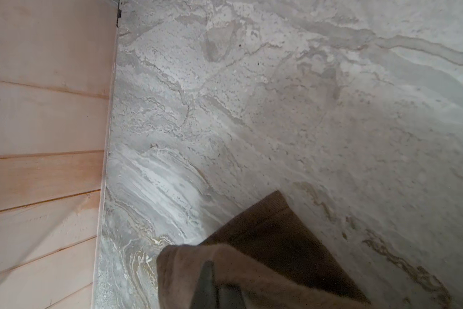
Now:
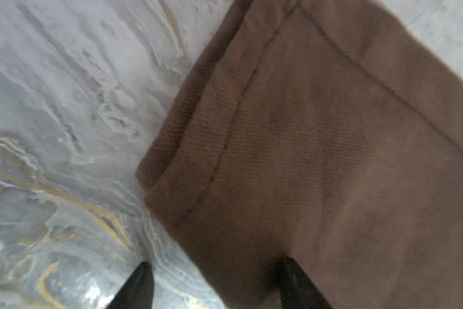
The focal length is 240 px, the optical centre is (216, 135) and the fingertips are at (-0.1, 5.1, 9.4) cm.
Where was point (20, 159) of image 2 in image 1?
[170, 244]
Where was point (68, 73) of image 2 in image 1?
[175, 207]
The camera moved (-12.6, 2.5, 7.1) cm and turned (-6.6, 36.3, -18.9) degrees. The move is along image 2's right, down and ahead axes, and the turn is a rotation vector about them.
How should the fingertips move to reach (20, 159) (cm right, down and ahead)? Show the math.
In image 1: (170, 244)
Lens distortion: small
Without the rotation = (170, 244) rotated by (6.6, -36.3, 18.9) degrees = (-83, 195)
Shift in x = -83 - 20 = -103 px
Pixels from centre = -83 - 216 = -299 px
Depth = (focal length * move right - pixels from centre * move ahead) / shift = (240 * (-12.6) - (-299) * 7.1) / (-103) = (-3024 - (-2122.9)) / (-103) = -901.1 / (-103) = 8.7 cm
Right of the camera = (x - centre x) * depth / focal length = (20 - 216) * 8.7 / 240 = -7.1 cm
Down from the camera = (y - centre y) * depth / focal length = (159 - 135) * 8.7 / 240 = 0.9 cm
Offset = (right, down, depth) - fingertips = (-7.1, 0.9, 8.7) - (-0.1, 5.1, 9.4) = (-7.0, -4.2, -0.7) cm
Between the fingers? no
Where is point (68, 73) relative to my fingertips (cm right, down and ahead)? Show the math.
In image 1: (175, 207)
Lens distortion: small
Without the rotation = (175, 207) rotated by (6.6, -36.3, 18.9) degrees = (-55, 146)
Shift in x = -55 - 68 = -123 px
Pixels from centre = -55 - 216 = -271 px
Depth = (focal length * move right - pixels from centre * move ahead) / shift = (240 * (-12.6) - (-271) * 7.1) / (-123) = (-3024 - (-1924.1)) / (-123) = -1099.9 / (-123) = 8.9 cm
Right of the camera = (x - centre x) * depth / focal length = (68 - 216) * 8.9 / 240 = -5.5 cm
Down from the camera = (y - centre y) * depth / focal length = (73 - 135) * 8.9 / 240 = -2.3 cm
Offset = (right, down, depth) - fingertips = (-5.5, -2.3, 8.9) - (-0.1, 5.1, 9.4) = (-5.4, -7.4, -0.5) cm
Between the fingers? no
